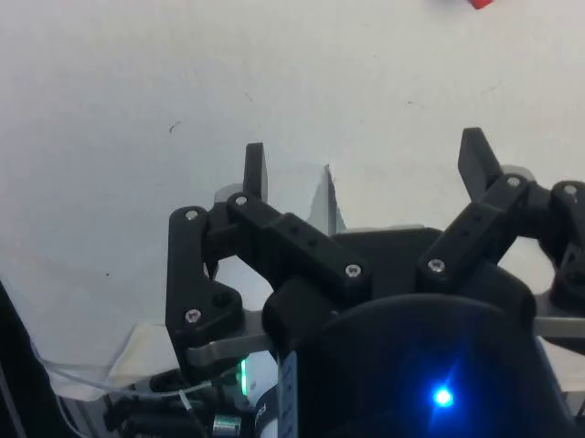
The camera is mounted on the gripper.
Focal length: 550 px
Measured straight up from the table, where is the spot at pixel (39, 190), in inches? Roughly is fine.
0
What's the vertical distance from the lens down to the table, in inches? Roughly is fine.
19
